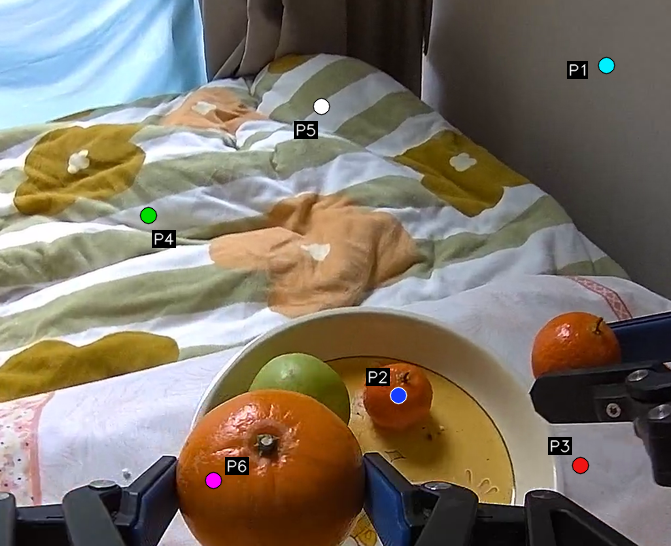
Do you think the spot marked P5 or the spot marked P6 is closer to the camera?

I'd say the spot marked P6.

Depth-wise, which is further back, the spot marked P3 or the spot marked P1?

The spot marked P1, by depth.

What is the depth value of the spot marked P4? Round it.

Its depth is about 0.71 m.

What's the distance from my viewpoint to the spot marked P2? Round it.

0.26 m from the camera.

